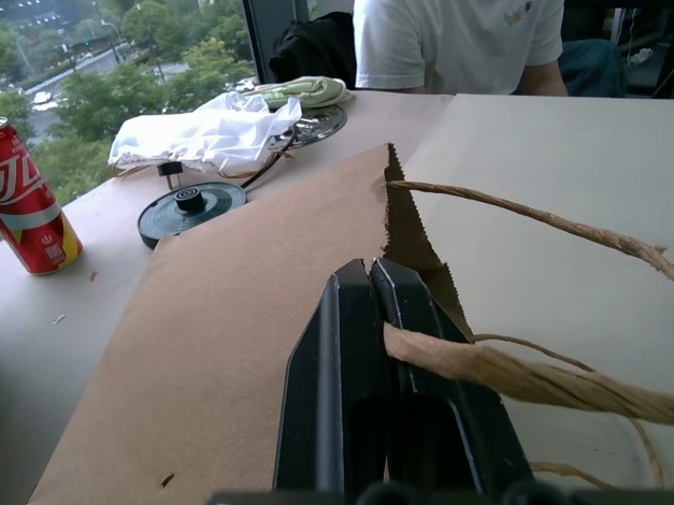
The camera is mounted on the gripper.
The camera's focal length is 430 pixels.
Distance of the white shirt located at column 454, row 41 from the lens (centimeters)? Reply in plain English.
Answer:
In camera coordinates, the white shirt located at column 454, row 41 has a depth of 84.1cm.
Work out whether the spot at column 134, row 202 or the spot at column 315, row 268 is the more distant one. Reply in plain English.
Answer:
Comparing the spot at column 134, row 202 with the spot at column 315, row 268, the object at greater depth is the spot at column 134, row 202.
Distance of the spot at column 444, row 74 from the lens (centimeters)? Reply in plain English.
Answer:
In this image, the depth of the spot at column 444, row 74 is roughly 86.0cm.
Is the spot at column 334, row 102 less than 28cm out from the lens?
Answer:
No.
whats closer to the camera the spot at column 134, row 478 or the spot at column 503, row 75
Reply in plain English.
Answer:
Between the spot at column 134, row 478 and the spot at column 503, row 75, the one that comes first in depth is the spot at column 134, row 478.
